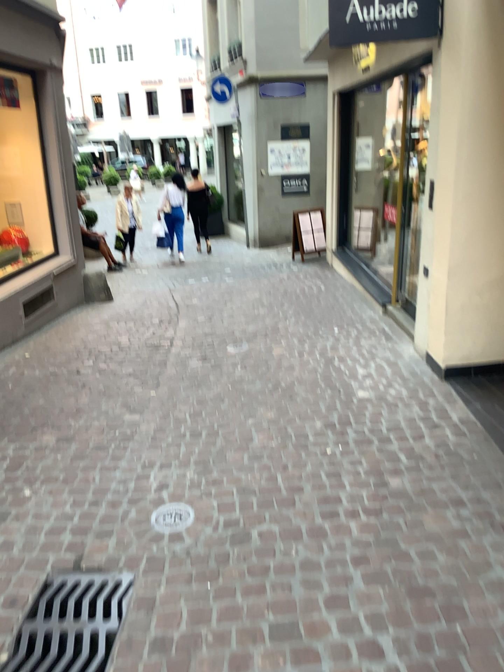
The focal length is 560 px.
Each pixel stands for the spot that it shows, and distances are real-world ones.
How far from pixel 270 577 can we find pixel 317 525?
1.27 ft

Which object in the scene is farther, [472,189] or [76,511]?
[472,189]

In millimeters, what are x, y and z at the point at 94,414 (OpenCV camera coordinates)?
(-1052, 579, 3742)

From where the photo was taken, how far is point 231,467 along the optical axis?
298cm

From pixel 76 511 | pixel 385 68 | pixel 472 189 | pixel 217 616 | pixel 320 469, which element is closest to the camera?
pixel 217 616

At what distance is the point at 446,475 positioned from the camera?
2.80 meters

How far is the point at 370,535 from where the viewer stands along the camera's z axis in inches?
93.1

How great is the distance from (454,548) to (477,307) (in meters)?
2.00

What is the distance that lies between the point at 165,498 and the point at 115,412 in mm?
1191

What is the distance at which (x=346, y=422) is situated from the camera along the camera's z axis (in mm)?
3441

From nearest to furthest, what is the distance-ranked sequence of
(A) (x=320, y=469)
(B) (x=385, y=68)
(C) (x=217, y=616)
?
(C) (x=217, y=616)
(A) (x=320, y=469)
(B) (x=385, y=68)

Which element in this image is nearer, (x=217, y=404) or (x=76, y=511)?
(x=76, y=511)

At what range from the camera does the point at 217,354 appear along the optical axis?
4.92 meters

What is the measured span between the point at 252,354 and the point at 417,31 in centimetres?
272

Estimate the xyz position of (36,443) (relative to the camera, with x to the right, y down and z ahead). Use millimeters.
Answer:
(-1285, 690, 3340)

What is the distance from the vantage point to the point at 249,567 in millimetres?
2223

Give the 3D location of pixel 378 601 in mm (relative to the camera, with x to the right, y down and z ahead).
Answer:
(457, 981, 2002)

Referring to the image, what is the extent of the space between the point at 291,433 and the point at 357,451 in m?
0.44

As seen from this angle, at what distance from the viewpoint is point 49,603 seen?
210 cm

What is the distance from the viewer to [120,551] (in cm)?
237

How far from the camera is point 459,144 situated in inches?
138

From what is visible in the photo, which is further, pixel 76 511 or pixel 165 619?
pixel 76 511

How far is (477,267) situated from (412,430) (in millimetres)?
1232
